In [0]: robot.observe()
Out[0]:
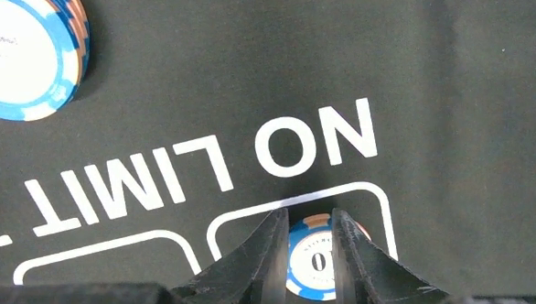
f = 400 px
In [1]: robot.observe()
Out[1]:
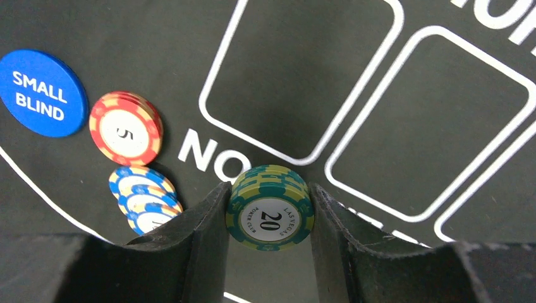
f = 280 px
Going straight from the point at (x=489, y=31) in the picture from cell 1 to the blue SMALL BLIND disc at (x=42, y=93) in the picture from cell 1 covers 9.0 in.
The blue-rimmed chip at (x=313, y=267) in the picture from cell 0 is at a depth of 5.8 in.
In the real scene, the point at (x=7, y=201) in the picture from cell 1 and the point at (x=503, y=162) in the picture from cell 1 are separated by 12.4 in, point to point.
